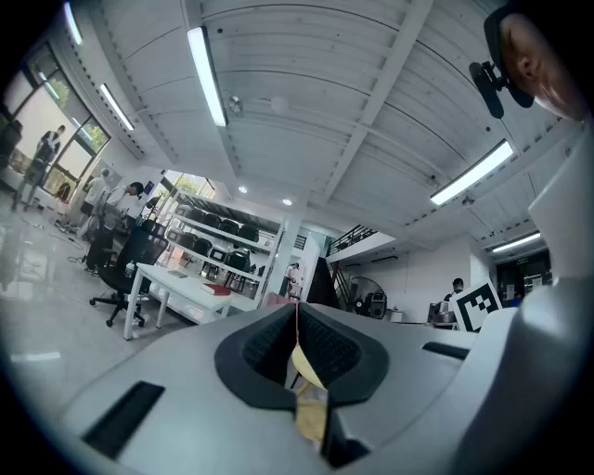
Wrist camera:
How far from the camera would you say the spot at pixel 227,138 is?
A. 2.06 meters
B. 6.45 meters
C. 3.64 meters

A. 2.06 meters

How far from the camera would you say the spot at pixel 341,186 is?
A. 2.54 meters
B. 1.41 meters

A. 2.54 meters

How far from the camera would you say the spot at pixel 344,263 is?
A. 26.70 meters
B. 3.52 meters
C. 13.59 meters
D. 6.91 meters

D. 6.91 meters

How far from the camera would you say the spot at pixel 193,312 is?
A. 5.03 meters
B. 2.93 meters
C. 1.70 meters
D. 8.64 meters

C. 1.70 meters

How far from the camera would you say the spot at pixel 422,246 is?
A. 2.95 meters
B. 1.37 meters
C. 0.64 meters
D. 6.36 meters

A. 2.95 meters

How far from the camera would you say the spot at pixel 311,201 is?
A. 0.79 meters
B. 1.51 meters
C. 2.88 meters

C. 2.88 meters

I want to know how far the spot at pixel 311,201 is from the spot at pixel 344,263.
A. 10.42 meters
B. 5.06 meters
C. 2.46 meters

B. 5.06 meters

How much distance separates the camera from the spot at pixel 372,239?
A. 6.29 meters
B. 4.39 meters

B. 4.39 meters

